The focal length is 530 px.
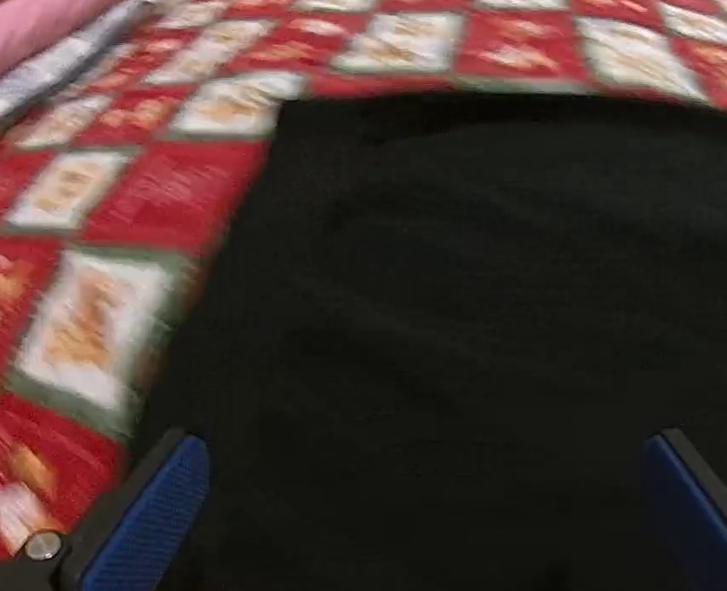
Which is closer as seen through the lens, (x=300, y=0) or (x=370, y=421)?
(x=370, y=421)

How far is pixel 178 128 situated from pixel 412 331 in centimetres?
24.8

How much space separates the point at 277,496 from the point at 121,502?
7.1cm

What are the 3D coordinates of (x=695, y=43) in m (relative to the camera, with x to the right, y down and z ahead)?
(0.294, -0.230, 0.361)

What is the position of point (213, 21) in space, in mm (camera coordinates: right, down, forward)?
(-179, -308, 519)

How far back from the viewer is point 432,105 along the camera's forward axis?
0.907ft

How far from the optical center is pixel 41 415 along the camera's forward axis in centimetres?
20.2

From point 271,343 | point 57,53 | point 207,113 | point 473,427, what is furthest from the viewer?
point 57,53

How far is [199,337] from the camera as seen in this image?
0.19 metres

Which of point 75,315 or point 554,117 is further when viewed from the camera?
point 554,117

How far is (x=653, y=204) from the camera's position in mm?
205

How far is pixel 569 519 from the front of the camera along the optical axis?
13.2cm

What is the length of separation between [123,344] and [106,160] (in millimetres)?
175

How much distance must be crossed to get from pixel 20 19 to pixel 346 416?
0.55 m

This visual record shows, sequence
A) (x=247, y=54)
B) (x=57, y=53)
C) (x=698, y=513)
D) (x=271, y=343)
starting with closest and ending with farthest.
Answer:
1. (x=698, y=513)
2. (x=271, y=343)
3. (x=247, y=54)
4. (x=57, y=53)

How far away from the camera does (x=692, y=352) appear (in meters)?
0.16

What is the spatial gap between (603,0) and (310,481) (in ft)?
1.72

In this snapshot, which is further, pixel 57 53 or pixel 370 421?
pixel 57 53

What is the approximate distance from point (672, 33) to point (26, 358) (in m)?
0.55

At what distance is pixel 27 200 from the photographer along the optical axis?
31.3 cm

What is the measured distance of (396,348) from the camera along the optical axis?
0.17 metres

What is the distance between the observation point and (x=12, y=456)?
19.4 cm

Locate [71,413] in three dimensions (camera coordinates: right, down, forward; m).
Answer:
(-0.130, 0.052, 0.200)
